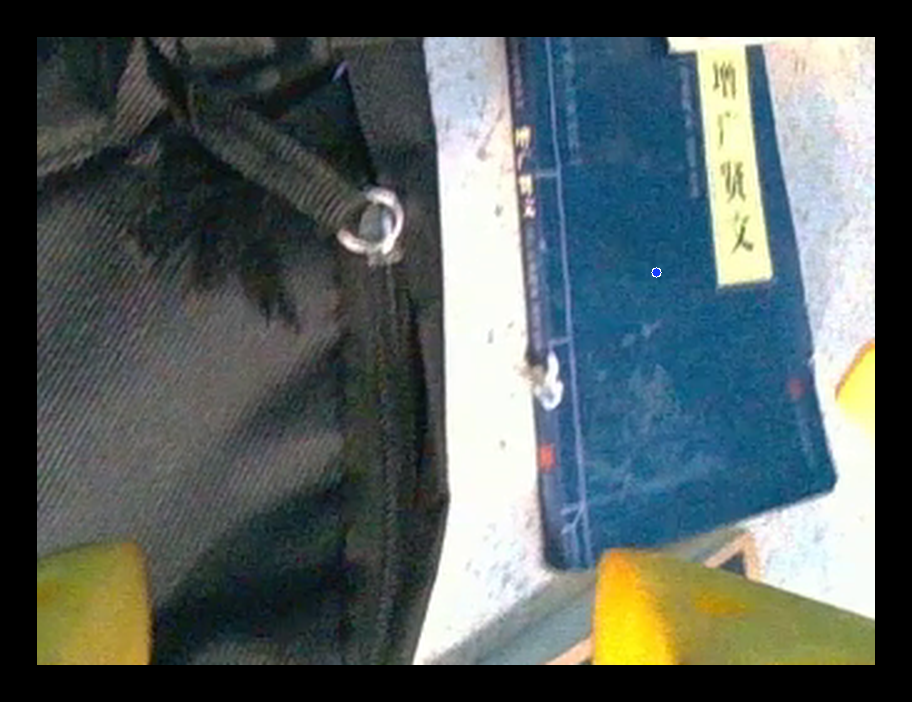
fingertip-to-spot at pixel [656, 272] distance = 24.0 centimeters
